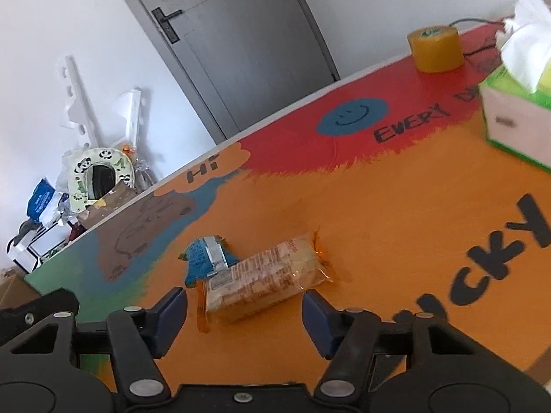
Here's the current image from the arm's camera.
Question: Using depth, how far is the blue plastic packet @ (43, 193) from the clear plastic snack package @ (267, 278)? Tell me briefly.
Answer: Looks like 2067mm.

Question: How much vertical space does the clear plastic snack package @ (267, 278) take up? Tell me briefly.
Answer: Its top is 27mm up.

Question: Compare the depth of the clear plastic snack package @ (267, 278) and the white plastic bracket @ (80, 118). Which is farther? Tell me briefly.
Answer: The white plastic bracket is the farther one.

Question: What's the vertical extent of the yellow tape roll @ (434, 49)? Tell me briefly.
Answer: I'd say 48mm.

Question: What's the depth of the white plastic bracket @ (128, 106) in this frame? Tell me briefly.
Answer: 1671mm.

